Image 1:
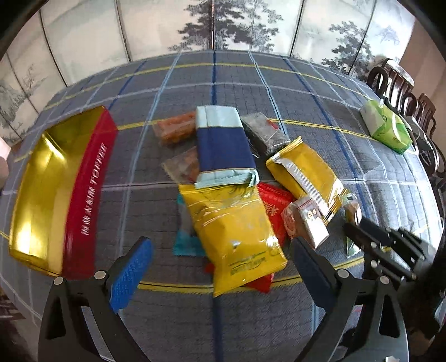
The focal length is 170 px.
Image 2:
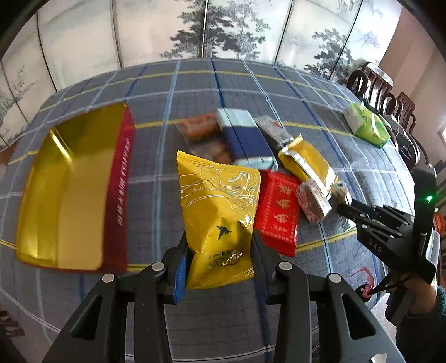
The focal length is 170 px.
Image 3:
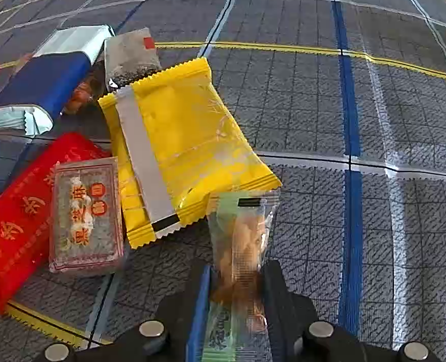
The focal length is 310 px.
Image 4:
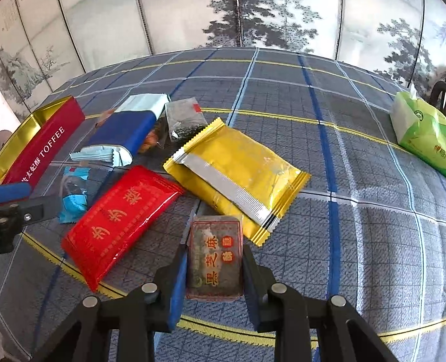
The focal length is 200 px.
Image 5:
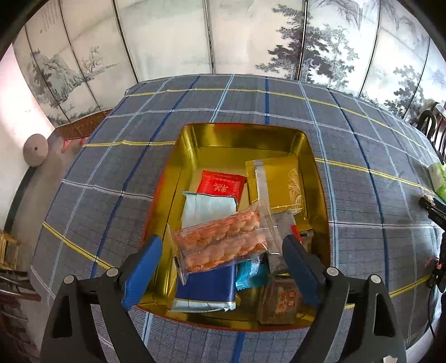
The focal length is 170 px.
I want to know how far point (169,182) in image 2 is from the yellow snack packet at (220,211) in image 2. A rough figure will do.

about 13 cm

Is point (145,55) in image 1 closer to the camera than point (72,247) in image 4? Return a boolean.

false

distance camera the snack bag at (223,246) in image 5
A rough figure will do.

about 13 cm

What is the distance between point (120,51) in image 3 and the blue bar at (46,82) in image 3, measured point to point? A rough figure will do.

about 6 cm

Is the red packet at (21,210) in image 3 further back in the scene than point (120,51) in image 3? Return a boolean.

false

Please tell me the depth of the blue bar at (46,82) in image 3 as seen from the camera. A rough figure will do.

about 17 cm

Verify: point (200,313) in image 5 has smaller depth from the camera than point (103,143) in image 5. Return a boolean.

true

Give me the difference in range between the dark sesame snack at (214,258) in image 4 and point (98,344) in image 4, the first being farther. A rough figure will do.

about 6 cm

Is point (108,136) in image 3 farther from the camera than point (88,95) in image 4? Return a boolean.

false

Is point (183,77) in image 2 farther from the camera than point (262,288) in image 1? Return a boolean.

true

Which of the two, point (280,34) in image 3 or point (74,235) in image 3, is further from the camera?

point (280,34) in image 3

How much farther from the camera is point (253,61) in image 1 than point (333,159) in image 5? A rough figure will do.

11 cm

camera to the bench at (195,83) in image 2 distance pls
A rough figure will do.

about 33 cm

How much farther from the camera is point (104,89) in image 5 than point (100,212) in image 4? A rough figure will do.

74 cm

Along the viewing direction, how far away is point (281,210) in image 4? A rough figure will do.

about 13 cm

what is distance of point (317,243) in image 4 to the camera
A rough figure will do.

about 12 cm

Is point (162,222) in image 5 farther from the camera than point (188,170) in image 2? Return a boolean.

true

